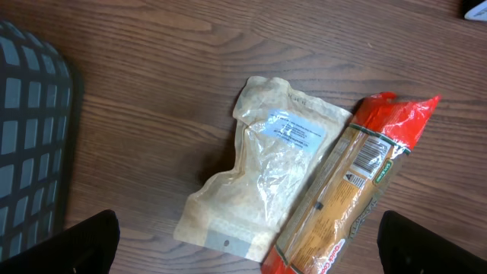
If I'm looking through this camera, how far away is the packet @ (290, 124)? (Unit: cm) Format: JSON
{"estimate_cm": 28.6}

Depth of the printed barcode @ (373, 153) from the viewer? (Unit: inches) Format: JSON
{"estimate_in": 10.6}

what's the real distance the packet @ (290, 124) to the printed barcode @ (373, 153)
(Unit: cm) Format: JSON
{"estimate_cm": 9.6}

